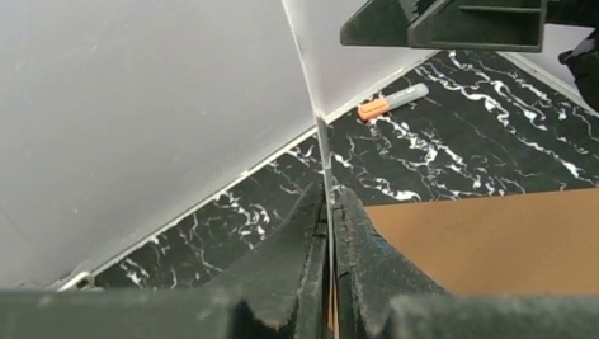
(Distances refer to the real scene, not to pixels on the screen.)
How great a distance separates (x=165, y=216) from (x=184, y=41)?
259mm

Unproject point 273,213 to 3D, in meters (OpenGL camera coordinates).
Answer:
(-0.034, -0.060, -0.768)

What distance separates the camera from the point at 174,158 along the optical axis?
0.74 metres

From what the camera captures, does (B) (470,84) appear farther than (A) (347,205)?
Yes

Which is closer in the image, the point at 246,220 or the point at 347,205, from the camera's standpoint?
the point at 347,205

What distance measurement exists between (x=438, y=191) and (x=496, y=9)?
0.47 metres

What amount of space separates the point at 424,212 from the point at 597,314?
721 millimetres

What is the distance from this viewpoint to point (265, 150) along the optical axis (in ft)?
2.71

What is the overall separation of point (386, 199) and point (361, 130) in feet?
0.43

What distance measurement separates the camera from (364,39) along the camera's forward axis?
38.2 centimetres

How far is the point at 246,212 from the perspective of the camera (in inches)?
30.46

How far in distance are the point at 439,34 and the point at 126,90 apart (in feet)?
1.41

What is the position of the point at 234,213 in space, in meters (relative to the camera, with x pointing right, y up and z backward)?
(-0.088, -0.060, -0.774)

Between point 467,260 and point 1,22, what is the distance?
573 millimetres

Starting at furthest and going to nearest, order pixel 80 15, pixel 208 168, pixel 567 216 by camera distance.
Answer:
1. pixel 208 168
2. pixel 567 216
3. pixel 80 15

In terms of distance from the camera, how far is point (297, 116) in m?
0.83

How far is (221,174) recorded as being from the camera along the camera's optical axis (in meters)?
0.80

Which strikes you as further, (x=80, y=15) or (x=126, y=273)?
(x=126, y=273)

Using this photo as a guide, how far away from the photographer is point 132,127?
668 mm

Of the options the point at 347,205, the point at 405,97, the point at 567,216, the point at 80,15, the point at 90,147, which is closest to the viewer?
the point at 347,205

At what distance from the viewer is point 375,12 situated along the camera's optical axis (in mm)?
382

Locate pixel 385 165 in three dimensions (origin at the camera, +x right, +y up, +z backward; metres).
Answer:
(0.125, 0.006, -0.792)

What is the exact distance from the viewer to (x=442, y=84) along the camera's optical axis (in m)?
0.88
